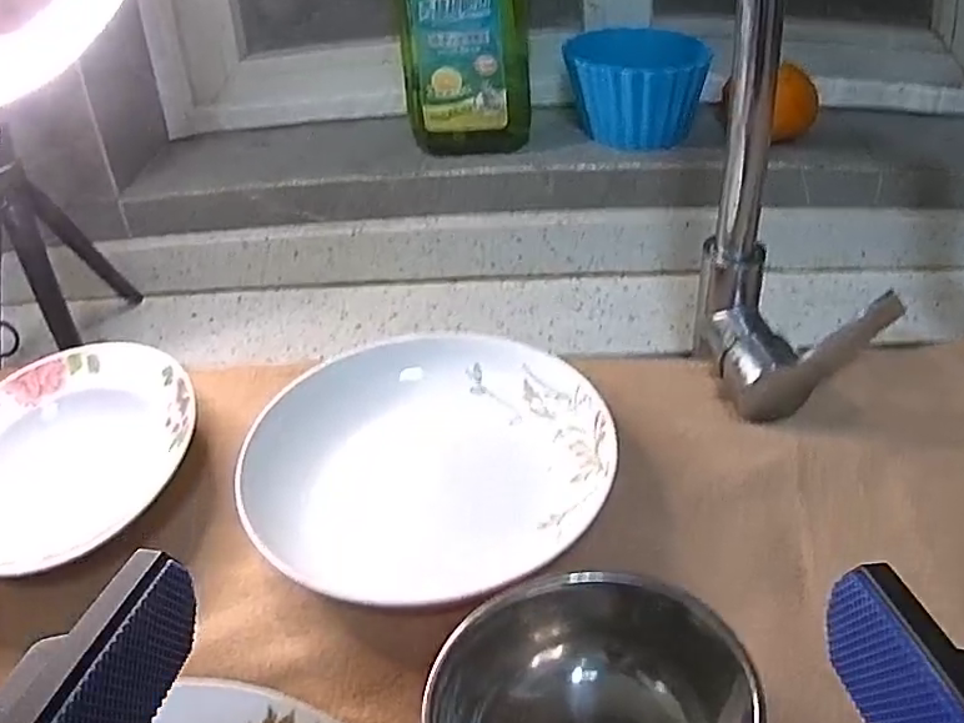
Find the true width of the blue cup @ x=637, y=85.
93 millimetres
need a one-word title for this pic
Dishes
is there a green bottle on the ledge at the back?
Yes, a green bottle with a label is standing on the ledge.
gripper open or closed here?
open, jaws wide apart
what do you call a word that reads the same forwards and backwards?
a palindrome
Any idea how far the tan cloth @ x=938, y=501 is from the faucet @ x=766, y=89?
220 millimetres
